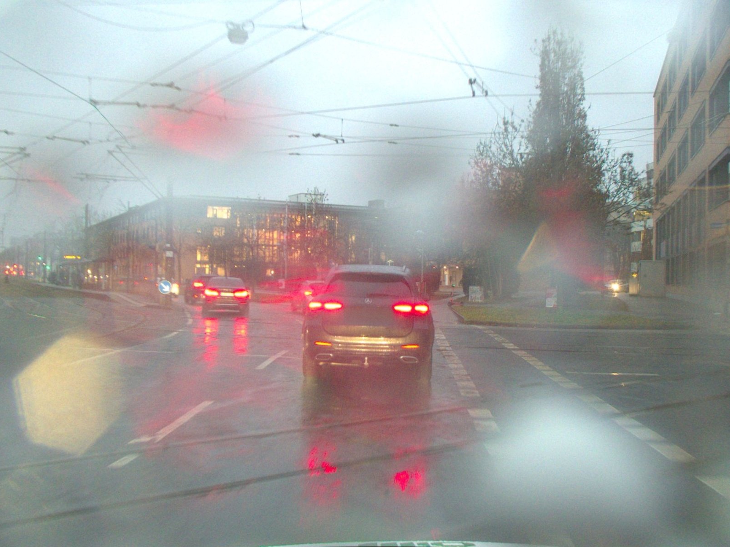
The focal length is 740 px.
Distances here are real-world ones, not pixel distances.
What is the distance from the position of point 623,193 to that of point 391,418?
24.5 m

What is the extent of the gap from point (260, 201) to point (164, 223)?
103ft

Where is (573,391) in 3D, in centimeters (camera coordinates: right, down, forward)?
(272, 147, 957)

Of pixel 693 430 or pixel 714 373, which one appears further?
pixel 714 373

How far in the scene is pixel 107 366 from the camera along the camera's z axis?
3401 cm

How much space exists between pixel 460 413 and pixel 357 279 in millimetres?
2109

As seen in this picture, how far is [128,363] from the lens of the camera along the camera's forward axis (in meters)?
34.2

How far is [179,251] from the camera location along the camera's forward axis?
35023 mm

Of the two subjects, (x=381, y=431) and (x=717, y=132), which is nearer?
(x=381, y=431)

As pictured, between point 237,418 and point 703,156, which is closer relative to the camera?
point 237,418

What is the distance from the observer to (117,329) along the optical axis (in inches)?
1346

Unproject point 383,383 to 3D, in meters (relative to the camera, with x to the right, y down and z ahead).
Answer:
(0.23, 1.35, 9.54)

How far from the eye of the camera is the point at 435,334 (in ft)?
31.3

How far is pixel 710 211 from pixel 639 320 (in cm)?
1330

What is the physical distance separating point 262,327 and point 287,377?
0.69 m

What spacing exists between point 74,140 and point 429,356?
18.5 meters

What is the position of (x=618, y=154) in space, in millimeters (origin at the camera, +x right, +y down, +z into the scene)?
(10271, -4577, 29575)

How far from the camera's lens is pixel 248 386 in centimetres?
947

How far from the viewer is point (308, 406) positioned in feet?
31.0

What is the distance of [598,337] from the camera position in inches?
722

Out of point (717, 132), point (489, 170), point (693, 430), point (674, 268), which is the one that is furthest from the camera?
point (674, 268)

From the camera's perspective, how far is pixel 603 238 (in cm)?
3803

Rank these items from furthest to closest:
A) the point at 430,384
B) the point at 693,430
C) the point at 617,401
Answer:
1. the point at 430,384
2. the point at 617,401
3. the point at 693,430
